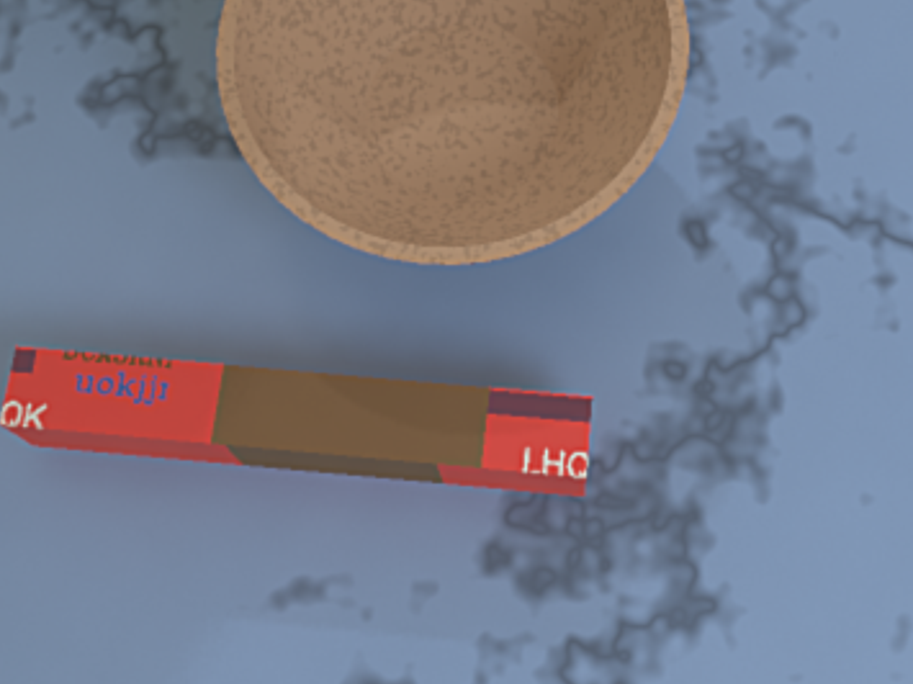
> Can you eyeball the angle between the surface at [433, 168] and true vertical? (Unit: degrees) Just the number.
90
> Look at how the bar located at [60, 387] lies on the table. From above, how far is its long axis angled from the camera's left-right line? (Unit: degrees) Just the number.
6
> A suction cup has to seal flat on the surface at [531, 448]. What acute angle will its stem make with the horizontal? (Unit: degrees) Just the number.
90
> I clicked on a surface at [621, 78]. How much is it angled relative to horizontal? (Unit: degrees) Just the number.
53
